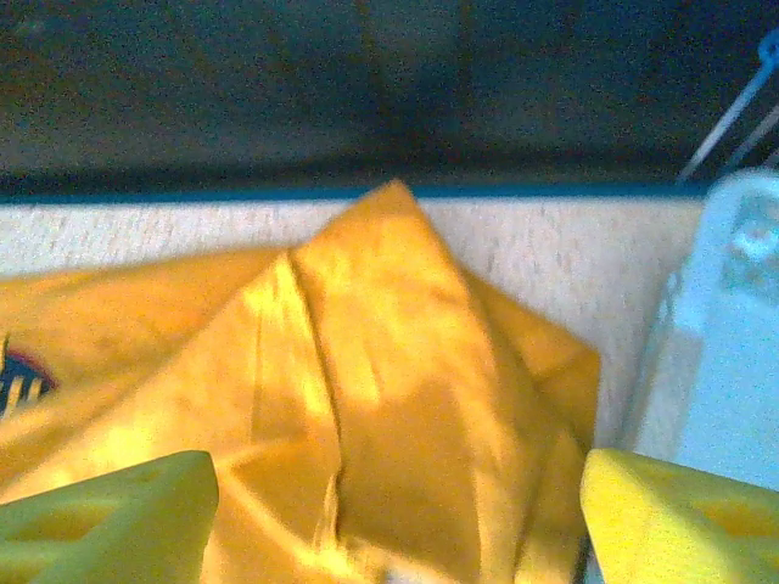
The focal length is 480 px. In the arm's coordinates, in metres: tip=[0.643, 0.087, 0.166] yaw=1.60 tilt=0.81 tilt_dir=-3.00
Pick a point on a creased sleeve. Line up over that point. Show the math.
Creased sleeve: pixel (401, 403)
Spot straight below the gripper: (432, 471)
Gap right in the picture ≈ -0.013 m
Gap up in the picture ≈ 0.029 m
Picture right, in the arm's axes = (cos(yaw), sin(yaw)) = (cos(1.60), sin(1.60)) = (-0.029, 1.000)
Picture up, in the arm's axes = (-sin(yaw), cos(yaw)) = (-1.000, -0.029)
Move = gap right · picture right + gap up · picture up = -0.013 · (-0.029, 1.000) + 0.029 · (-1.000, -0.029) = (-0.029, -0.014) m
Target = tip + move = (0.643, 0.087) + (-0.029, -0.014) = (0.614, 0.073) m
Length of the move = √((-0.029)² + (-0.014)²) = 0.032 m
Already lined up (within 0.02 m)? 0.032 ≥ 0.02, so no
